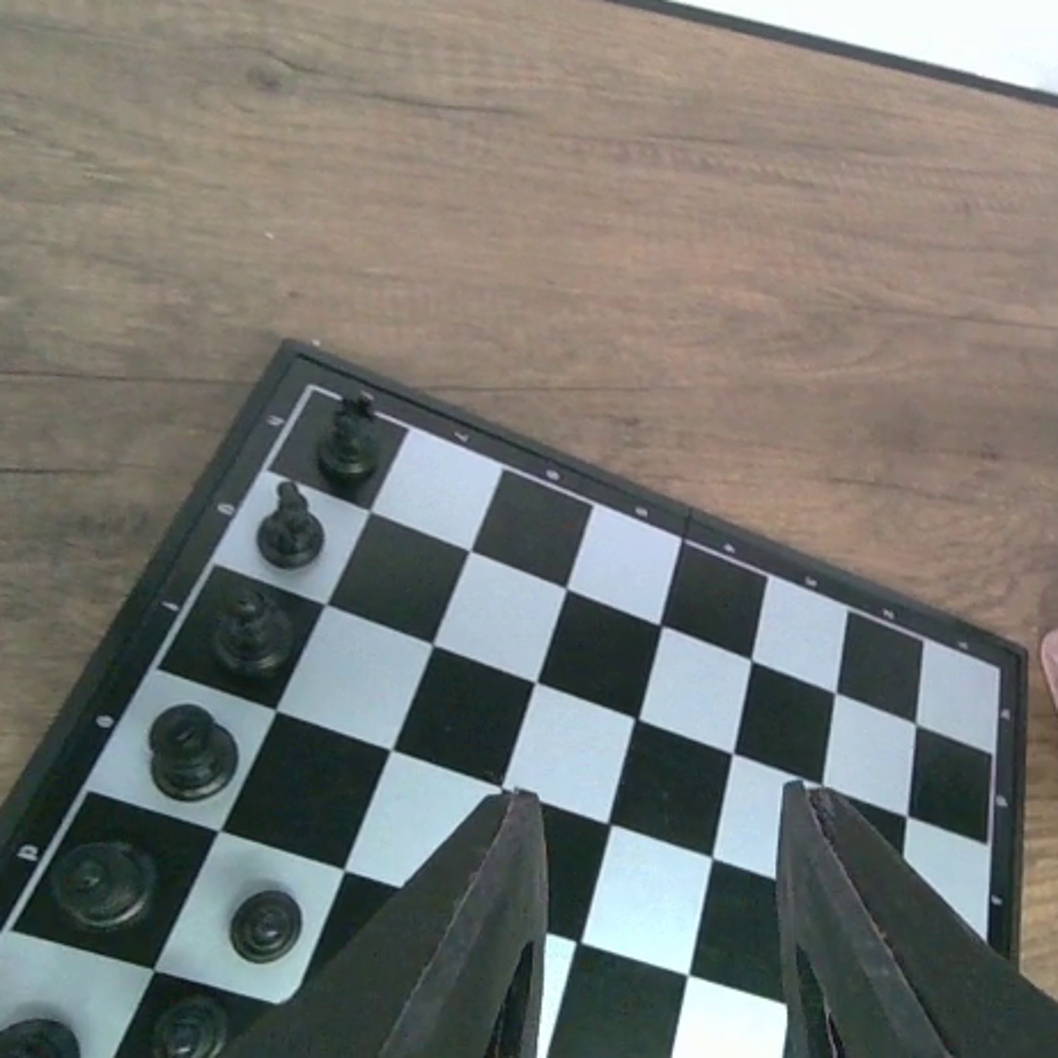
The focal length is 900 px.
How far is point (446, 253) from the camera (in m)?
0.337
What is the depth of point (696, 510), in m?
0.310
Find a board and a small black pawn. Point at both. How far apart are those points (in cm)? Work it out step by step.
Board: at (515, 618), depth ≈ 26.9 cm
Small black pawn: at (290, 533), depth ≈ 23.5 cm
Difference in the image plane ≈ 6.0 cm
Depth difference = 26.9 − 23.5 = 3.4 cm
Distance = √(difference in the image plane² + depth difference²) = √(6.0² + 3.4²) = 6.9 cm
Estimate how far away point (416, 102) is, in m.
0.364
